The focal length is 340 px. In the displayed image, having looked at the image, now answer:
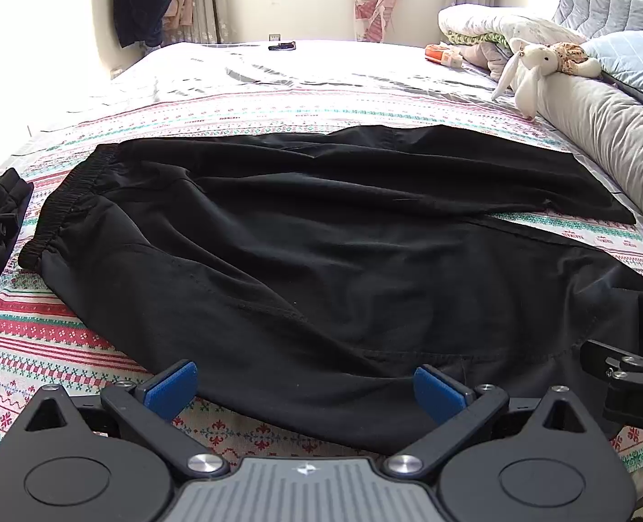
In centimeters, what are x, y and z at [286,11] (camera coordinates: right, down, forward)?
(-22.6, -181.3, 196.7)

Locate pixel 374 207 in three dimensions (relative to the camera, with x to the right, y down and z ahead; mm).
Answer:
(54, -56, 348)

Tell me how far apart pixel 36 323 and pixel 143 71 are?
1.22 metres

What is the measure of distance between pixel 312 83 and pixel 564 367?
0.77 metres

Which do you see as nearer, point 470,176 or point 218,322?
point 218,322

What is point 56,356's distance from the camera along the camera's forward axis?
8.66 inches

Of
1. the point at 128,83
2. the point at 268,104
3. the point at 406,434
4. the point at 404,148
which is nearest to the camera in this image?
the point at 406,434

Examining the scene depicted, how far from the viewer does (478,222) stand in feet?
1.11

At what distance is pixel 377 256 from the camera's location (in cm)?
29.9

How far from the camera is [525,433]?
0.06 metres

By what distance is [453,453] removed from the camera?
0.06 metres

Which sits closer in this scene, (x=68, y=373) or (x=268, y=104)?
(x=68, y=373)

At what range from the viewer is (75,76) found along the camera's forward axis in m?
1.35

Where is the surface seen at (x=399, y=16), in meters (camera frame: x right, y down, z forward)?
(0.556, -1.730, 1.892)

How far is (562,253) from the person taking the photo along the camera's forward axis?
12.19 inches

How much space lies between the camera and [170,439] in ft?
0.21

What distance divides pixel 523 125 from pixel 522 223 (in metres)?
0.45

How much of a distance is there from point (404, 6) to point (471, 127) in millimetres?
2017

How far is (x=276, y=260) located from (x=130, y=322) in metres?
0.13

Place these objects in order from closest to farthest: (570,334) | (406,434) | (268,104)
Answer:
(406,434) → (570,334) → (268,104)

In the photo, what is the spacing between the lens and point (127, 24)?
1.60 metres

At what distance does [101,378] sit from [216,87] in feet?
2.56

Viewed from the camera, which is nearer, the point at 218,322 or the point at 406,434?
the point at 406,434
